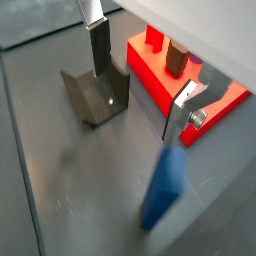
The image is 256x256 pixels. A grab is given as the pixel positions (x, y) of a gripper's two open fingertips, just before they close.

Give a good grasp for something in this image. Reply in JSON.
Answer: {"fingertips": [[142, 177], [186, 189]]}

